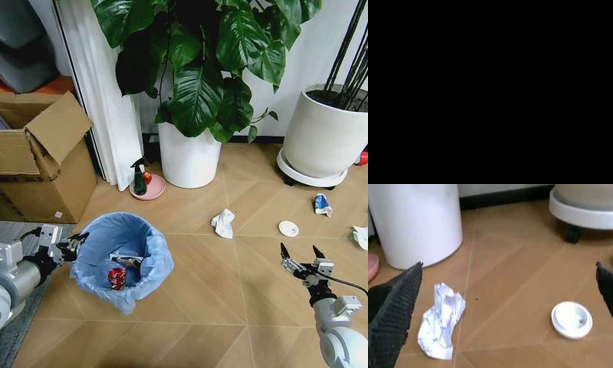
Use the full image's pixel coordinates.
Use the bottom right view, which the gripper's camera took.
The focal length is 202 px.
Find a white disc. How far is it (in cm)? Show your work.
Location: (572, 320)
Edges: (558, 332), (584, 306)
Apparent span = sqrt((584 - 558)^2 + (332 - 306)^2) = 37 px
Real span: about 9.1 cm
Distance from the camera = focal length * real span / apparent span = 202 * 9.1 / 37 = 49.7 cm
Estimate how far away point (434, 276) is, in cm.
73.7
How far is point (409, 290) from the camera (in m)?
0.104
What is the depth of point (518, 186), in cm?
117.4
